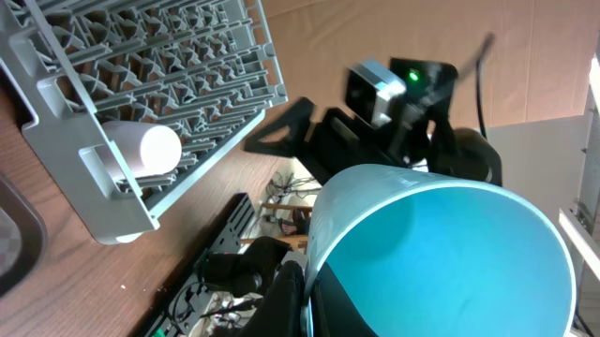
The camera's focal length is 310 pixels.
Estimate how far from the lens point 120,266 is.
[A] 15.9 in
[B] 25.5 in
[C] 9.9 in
A
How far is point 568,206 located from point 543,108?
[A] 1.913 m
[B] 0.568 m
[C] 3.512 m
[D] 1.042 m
C
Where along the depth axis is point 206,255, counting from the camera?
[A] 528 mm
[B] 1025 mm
A
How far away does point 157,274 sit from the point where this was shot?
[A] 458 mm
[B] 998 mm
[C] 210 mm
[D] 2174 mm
A
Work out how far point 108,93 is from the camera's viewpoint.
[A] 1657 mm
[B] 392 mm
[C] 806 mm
B
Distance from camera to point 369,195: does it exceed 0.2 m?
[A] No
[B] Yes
A
